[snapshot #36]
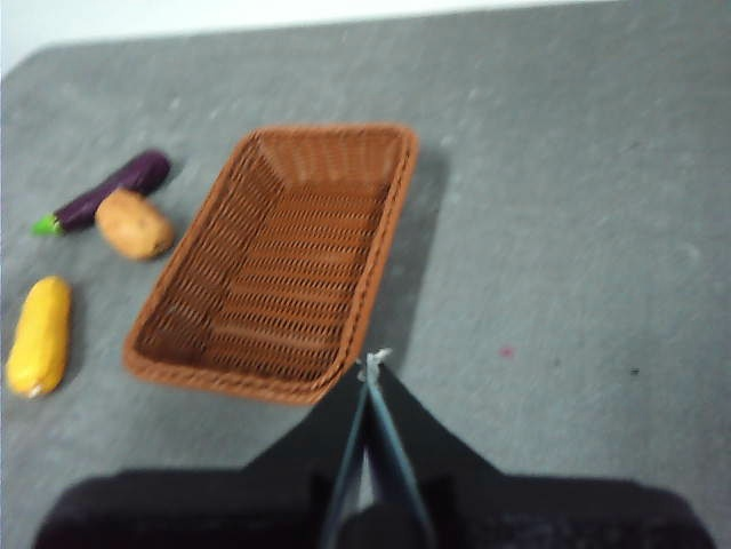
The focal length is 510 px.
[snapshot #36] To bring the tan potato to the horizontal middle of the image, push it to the right.
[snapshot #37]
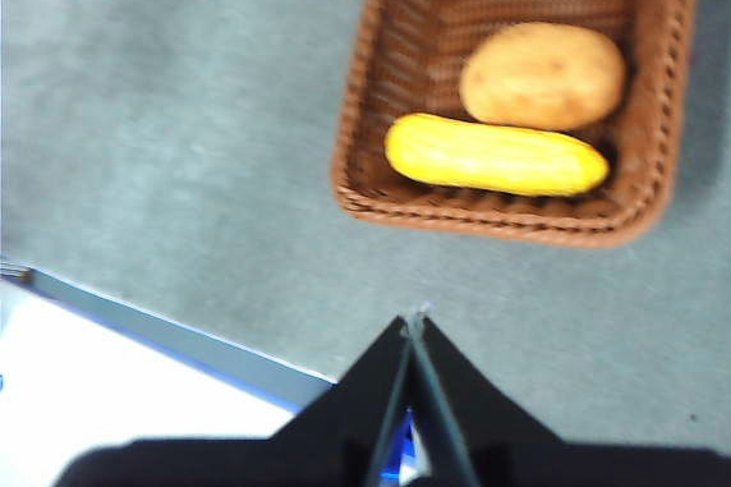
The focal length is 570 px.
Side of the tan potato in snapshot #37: right.
